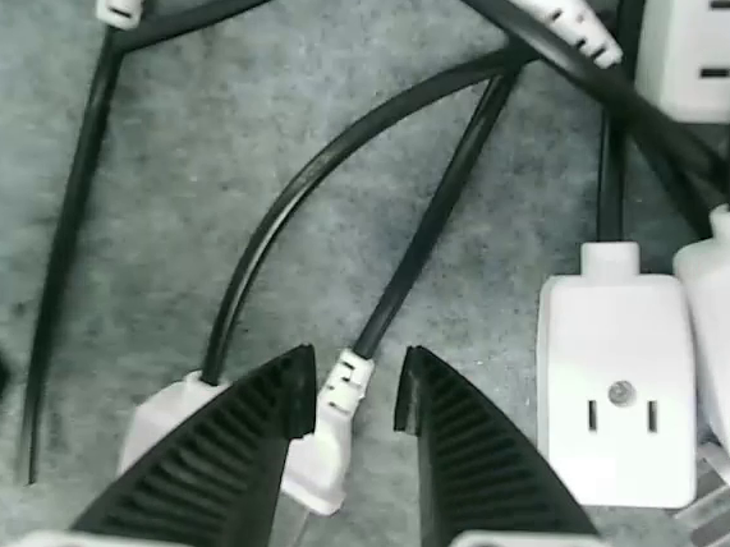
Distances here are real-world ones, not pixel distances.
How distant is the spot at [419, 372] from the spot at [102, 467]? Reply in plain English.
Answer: The straight-line distance between the spot at [102, 467] and the spot at [419, 372] is 11.0 centimeters.
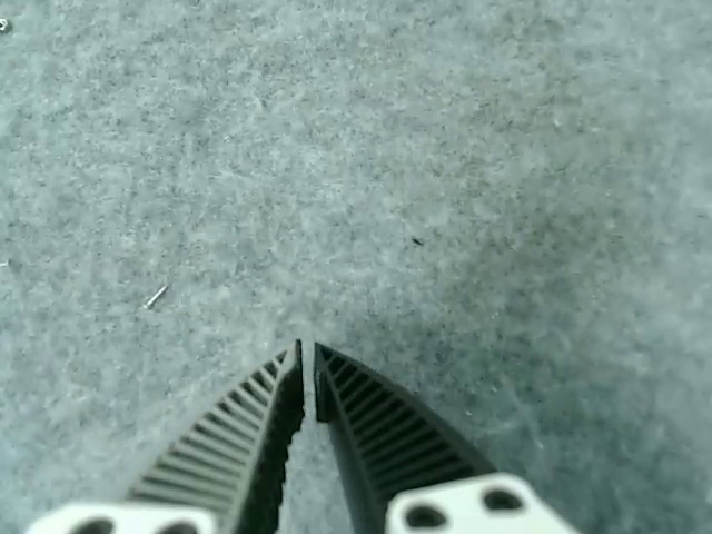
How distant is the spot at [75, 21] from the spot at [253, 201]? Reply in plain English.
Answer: The straight-line distance between the spot at [253, 201] and the spot at [75, 21] is 11.8 centimeters.
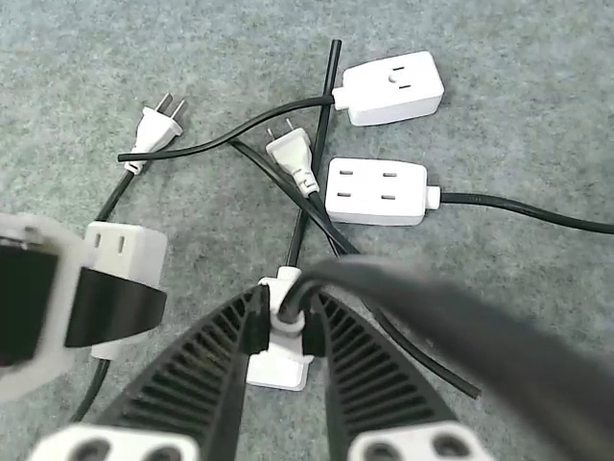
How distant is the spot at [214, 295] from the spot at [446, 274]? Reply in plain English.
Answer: The straight-line distance between the spot at [446, 274] and the spot at [214, 295] is 12.1 centimeters.
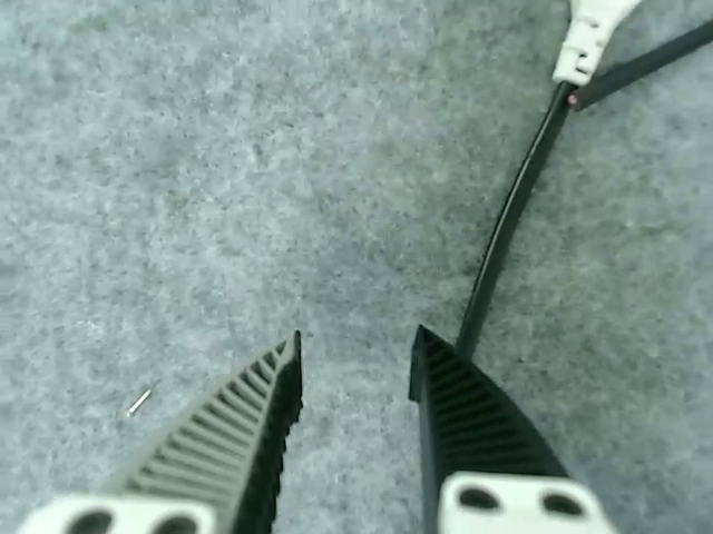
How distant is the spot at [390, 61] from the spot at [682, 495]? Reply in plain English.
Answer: The straight-line distance between the spot at [682, 495] and the spot at [390, 61] is 15.2 centimeters.
